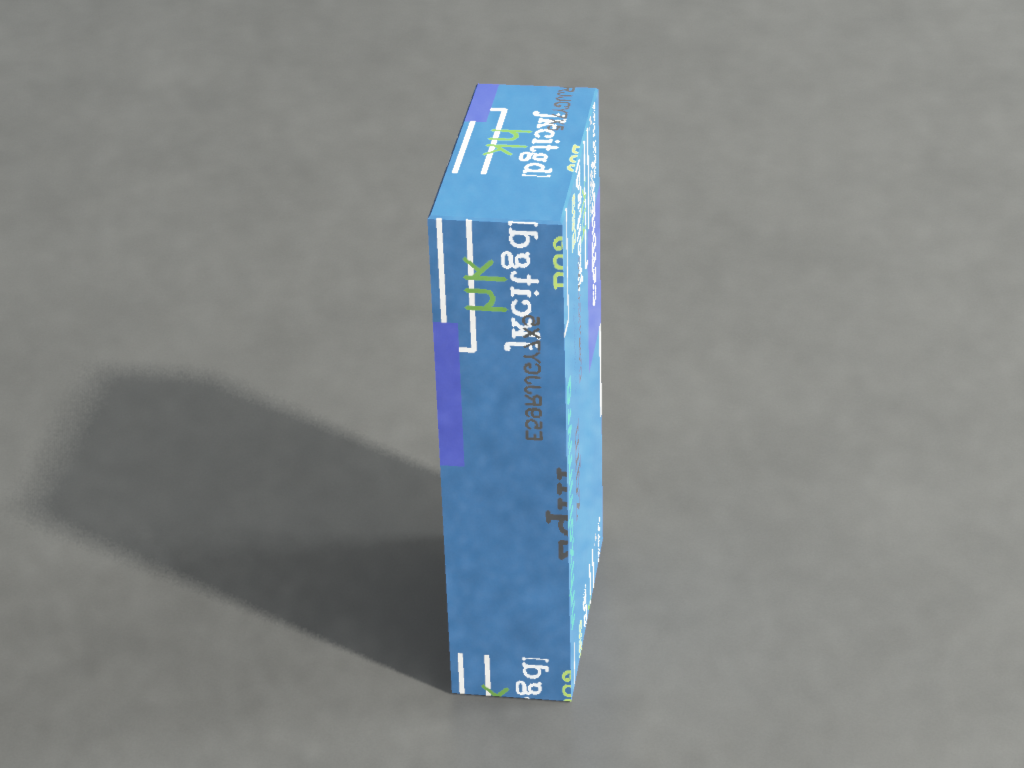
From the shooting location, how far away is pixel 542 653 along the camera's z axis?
787 mm

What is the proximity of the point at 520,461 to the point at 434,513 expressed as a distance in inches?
5.72

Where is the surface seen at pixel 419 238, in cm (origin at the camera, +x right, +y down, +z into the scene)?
(-4.0, -6.3, 106.4)

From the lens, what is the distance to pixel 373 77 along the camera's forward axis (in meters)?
1.21

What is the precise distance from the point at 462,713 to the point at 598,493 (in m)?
0.10

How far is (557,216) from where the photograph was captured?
2.315 feet

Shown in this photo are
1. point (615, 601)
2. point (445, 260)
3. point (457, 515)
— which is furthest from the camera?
point (615, 601)

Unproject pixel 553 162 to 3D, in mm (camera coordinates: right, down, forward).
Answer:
(12, -66, 734)

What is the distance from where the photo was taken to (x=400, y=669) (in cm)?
81.3

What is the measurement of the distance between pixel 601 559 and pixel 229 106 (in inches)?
16.14

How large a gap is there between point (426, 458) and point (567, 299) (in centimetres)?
20.7

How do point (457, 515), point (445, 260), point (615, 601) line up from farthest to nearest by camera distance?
point (615, 601) > point (457, 515) > point (445, 260)

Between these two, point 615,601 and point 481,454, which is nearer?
point 481,454

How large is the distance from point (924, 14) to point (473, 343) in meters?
0.59

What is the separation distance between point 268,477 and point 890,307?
0.27 m

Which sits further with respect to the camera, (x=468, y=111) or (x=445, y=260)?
(x=468, y=111)

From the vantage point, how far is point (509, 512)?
2.490 feet

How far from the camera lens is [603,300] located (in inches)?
39.95

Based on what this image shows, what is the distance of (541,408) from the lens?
2.418 ft

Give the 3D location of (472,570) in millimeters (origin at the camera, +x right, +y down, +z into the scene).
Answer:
(-12, 59, 773)

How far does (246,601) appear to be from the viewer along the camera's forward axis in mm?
847

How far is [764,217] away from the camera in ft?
3.52

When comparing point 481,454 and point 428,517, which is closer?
point 481,454
